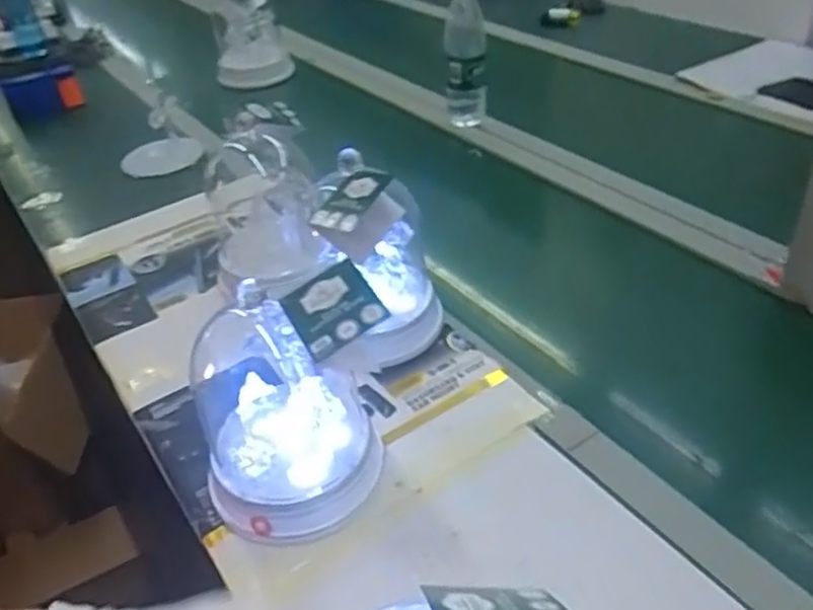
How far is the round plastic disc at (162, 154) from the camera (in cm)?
117.4
